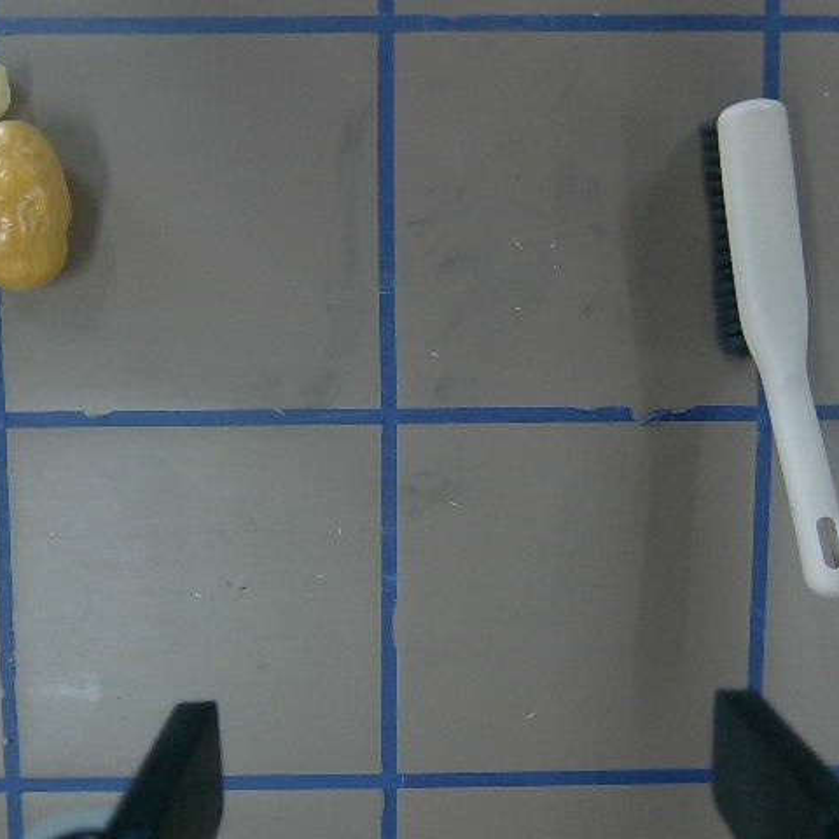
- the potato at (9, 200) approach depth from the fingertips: 30.3 centimetres.
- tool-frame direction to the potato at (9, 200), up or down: Up.
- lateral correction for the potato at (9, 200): Left.
